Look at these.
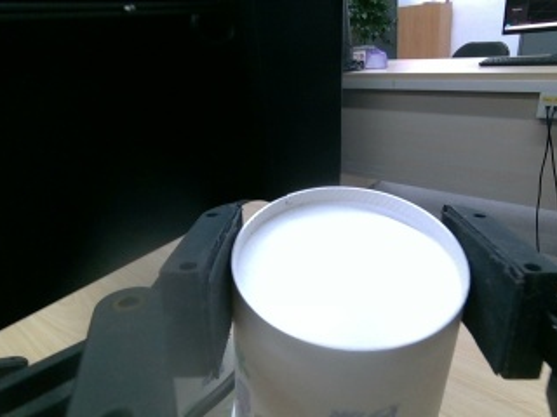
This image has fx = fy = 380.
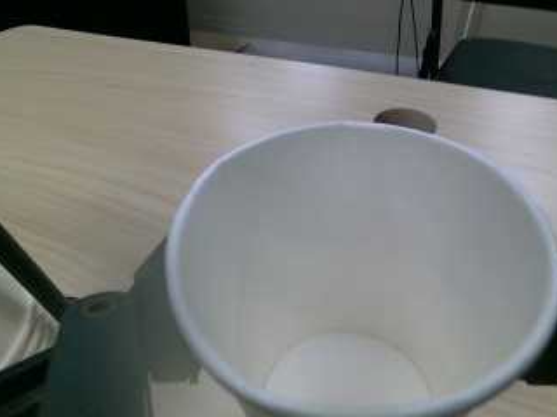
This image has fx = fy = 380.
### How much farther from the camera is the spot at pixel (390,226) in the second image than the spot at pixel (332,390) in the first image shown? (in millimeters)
27

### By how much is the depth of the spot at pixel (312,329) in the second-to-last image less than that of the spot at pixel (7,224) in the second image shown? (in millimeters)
173

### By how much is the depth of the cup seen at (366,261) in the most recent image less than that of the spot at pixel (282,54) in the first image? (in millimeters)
1268

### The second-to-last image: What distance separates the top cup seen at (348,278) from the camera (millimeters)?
81

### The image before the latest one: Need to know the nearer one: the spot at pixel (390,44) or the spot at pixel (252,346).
spot at pixel (252,346)

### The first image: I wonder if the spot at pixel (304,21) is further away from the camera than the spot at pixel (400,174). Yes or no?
No.

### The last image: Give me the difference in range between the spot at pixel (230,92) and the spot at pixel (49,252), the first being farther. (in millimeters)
129

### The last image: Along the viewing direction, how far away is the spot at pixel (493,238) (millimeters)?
75

